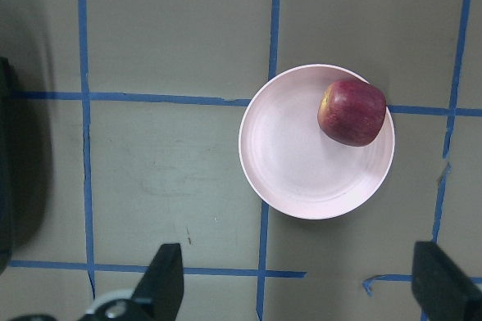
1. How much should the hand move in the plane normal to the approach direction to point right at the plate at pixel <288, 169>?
6 millimeters right, then 47 millimeters down.
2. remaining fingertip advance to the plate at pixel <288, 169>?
348 millimeters.
